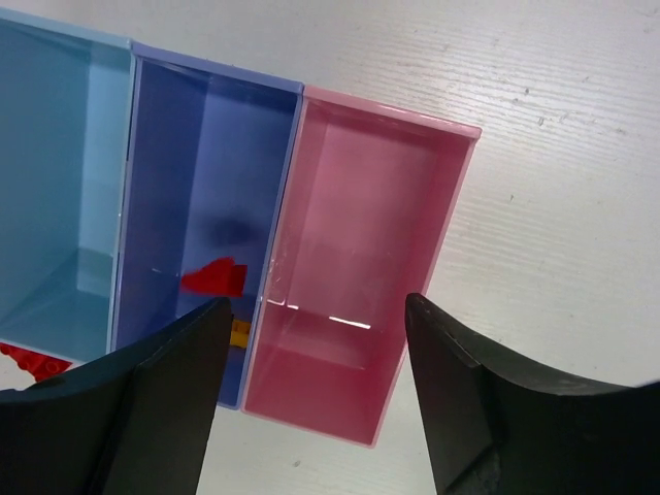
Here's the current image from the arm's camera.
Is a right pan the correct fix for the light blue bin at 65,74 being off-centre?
no

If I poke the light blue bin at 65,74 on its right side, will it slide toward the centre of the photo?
no

